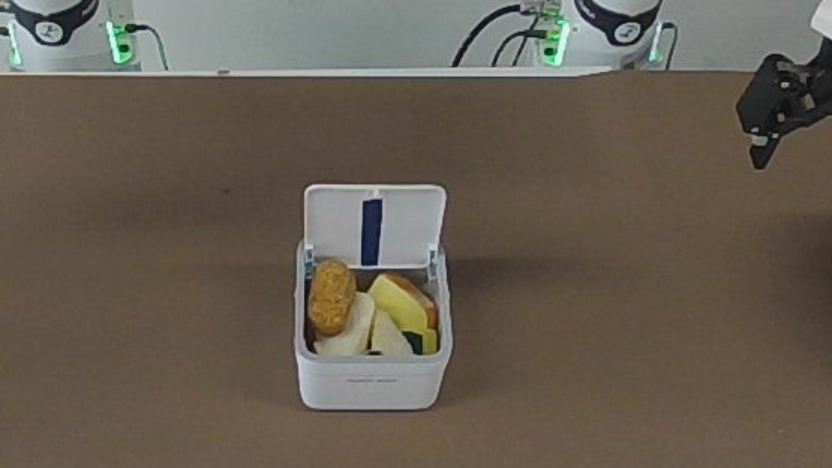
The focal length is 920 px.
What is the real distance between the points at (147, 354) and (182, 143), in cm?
30.8
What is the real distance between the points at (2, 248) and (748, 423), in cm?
84.2
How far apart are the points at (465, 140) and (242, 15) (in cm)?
93.7
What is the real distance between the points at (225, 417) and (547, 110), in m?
0.59
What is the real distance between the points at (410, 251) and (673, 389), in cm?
32.0
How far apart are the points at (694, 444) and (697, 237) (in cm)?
26.7
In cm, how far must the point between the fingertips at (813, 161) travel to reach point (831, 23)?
20.7
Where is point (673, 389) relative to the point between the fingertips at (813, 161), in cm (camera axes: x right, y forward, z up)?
-3.1, 23.1, -21.9
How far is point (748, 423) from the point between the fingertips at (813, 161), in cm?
32.6
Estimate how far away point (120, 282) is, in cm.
104.0
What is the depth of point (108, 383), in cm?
96.6
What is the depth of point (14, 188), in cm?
111.6
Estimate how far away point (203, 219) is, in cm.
109.5
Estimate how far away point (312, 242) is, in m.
0.92
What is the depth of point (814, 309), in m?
1.03
